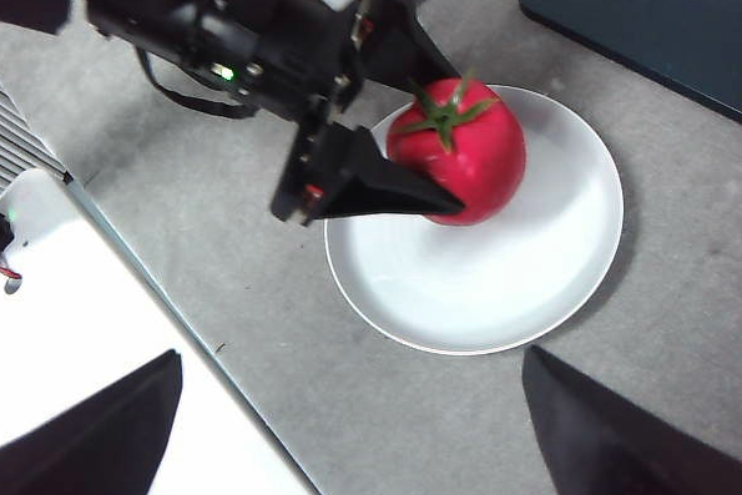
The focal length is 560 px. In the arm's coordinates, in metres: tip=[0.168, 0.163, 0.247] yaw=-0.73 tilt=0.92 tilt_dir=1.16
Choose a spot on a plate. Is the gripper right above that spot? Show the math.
Plate: at (480, 288)
Spot straight below the gripper: (502, 465)
Gap right in the image ~ -0.001 m
Gap up in the image ~ 0.100 m
Image right, in the arm's axes = (cos(yaw), sin(yaw)) = (cos(-0.73), sin(-0.73)) = (0.745, -0.667)
Image up, in the arm's axes = (-sin(yaw), cos(yaw)) = (0.667, 0.745)
Move = gap right * image right + gap up * image up = -0.001 * (0.745, -0.667) + 0.100 * (0.667, 0.745) = (0.066, 0.075) m
Target = tip + move = (0.168, 0.163) + (0.066, 0.075) = (0.234, 0.238) m
Length of the move = sqrt(0.066**2 + 0.075**2) = 0.100 m
Lined up (within 0.02 m)? 0.100 >= 0.02, so no
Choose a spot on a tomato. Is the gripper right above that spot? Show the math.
Tomato: at (458, 135)
Spot straight below the gripper: (502, 465)
Gap right in the image ~ 0.009 m, ignoring height (the point only appears left of the landing spot because of the viewpoint)
Gap up in the image ~ 0.146 m
Image right, in the arm's axes = (cos(yaw), sin(yaw)) = (cos(-0.73), sin(-0.73)) = (0.745, -0.667)
Image up, in the arm's axes = (-sin(yaw), cos(yaw)) = (0.667, 0.745)
Move = gap right * image right + gap up * image up = 0.009 * (0.745, -0.667) + 0.146 * (0.667, 0.745) = (0.104, 0.103) m
Target = tip + move = (0.168, 0.163) + (0.104, 0.103) = (0.272, 0.266) m
Length of the move = sqrt(0.104**2 + 0.103**2) = 0.146 m
Lined up (within 0.02 m)? 0.146 >= 0.02, so no
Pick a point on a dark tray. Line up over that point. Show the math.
Dark tray: at (651, 0)
Spot straight below the gripper: (502, 465)
Gap right in the image ~ 0.133 m
Gap up in the image ~ 0.287 m
Image right, in the arm's axes = (cos(yaw), sin(yaw)) = (cos(-0.73), sin(-0.73)) = (0.745, -0.667)
Image up, in the arm's axes = (-sin(yaw), cos(yaw)) = (0.667, 0.745)
Move = gap right * image right + gap up * image up = 0.133 * (0.745, -0.667) + 0.287 * (0.667, 0.745) = (0.291, 0.125) m
Target = tip + move = (0.168, 0.163) + (0.291, 0.125) = (0.459, 0.288) m
Length of the move = sqrt(0.291**2 + 0.125**2) = 0.317 m
Lined up already (within 0.02 m)? 0.317 >= 0.02, so no
